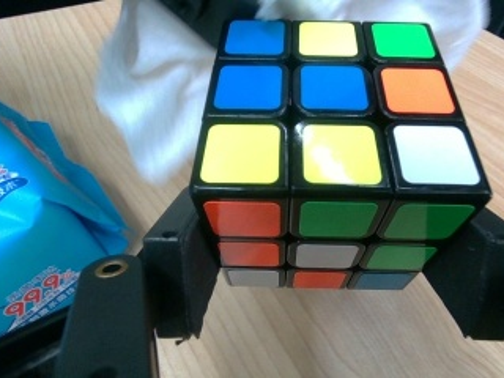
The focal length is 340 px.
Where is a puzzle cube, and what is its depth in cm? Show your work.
Pixel: (337, 134)
Edges: (197, 155), (478, 155)
Span in the image = 478 - 197 = 281 px
Physical span ≈ 4.9 cm
Distance from the camera = focal length · physical span / span in the image = 340 · 4.9 / 281 = 5.9 cm
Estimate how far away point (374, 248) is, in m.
0.073
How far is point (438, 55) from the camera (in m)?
0.074
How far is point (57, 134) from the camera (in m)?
0.234
